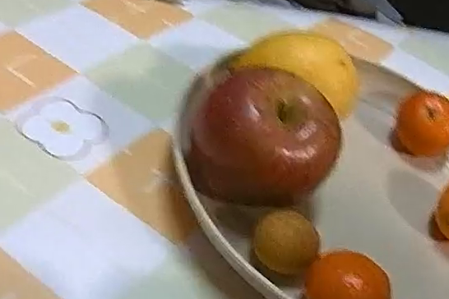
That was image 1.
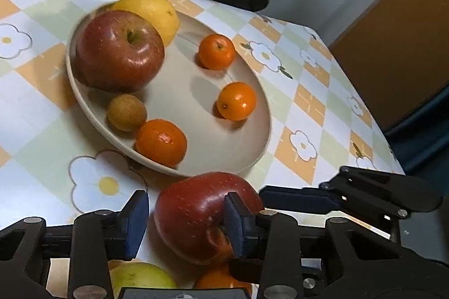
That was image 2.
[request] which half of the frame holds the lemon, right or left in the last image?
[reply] left
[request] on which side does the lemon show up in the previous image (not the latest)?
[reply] right
